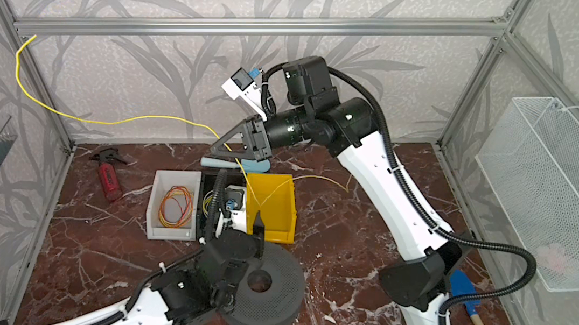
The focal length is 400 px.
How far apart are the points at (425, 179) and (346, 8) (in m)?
0.537
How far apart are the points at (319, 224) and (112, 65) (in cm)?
70.0
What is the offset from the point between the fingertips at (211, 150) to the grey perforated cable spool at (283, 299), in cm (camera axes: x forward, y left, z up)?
16.6, -14.3, -30.9
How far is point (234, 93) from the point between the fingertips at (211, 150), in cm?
10.5
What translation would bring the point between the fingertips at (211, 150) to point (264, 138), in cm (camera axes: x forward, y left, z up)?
-6.1, -8.8, 1.4
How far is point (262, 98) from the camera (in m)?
0.635
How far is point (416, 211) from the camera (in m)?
0.536
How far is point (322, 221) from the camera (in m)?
1.057
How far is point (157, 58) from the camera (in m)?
1.060
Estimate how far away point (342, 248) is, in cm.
99.9
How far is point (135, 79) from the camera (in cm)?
110.6
